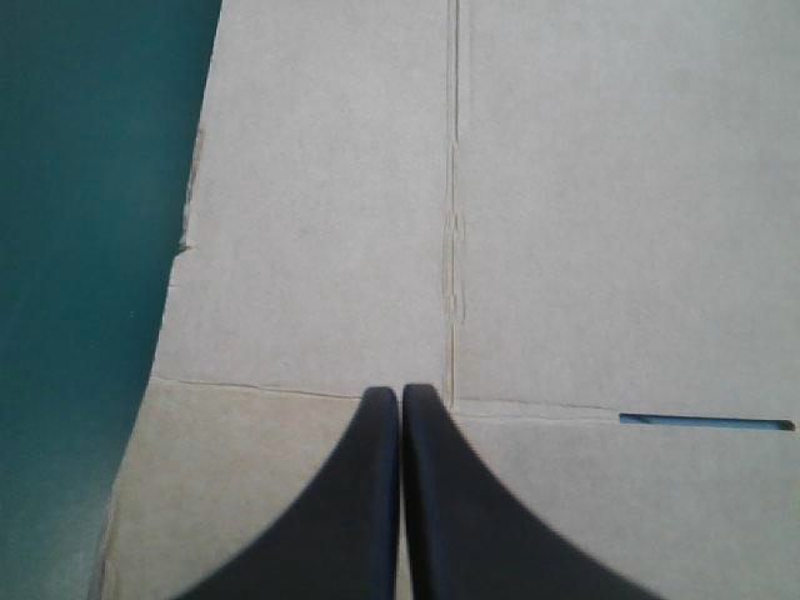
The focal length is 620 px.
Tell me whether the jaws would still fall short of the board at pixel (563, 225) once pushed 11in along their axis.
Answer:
No.
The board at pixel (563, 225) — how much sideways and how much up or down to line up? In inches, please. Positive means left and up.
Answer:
[-2.6, +0.1]
